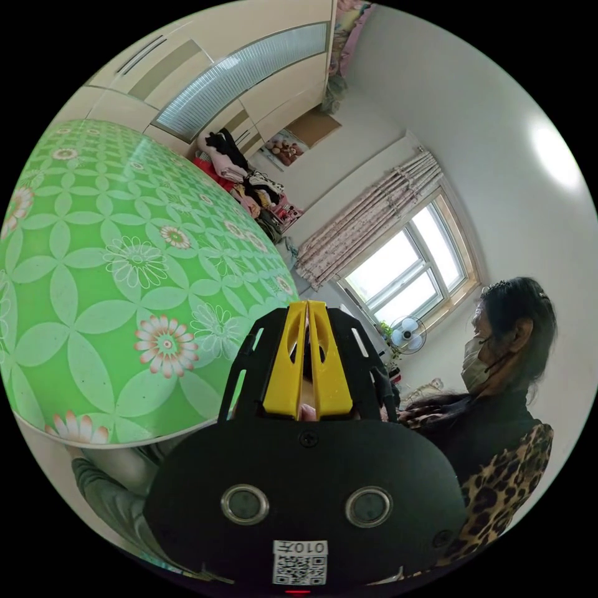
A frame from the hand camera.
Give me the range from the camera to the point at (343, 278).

Depth: 93.5 inches.

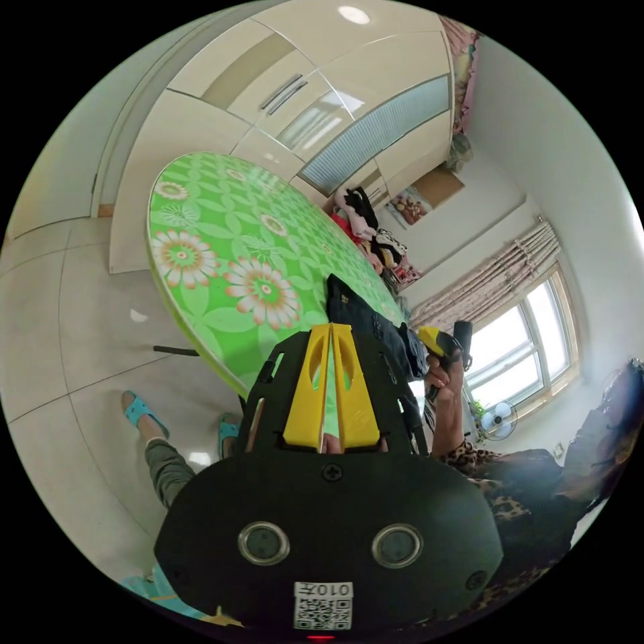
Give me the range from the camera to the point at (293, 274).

Depth: 12.6 inches.

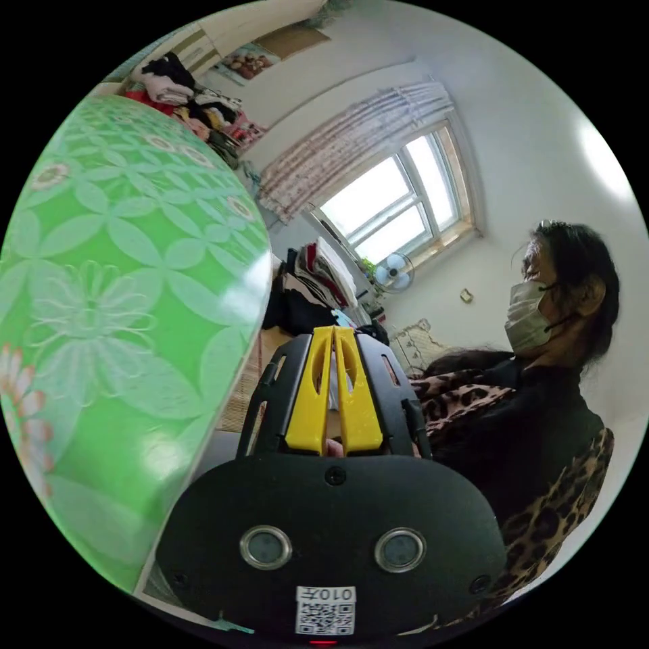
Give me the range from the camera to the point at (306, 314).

Depth: 34.1 inches.

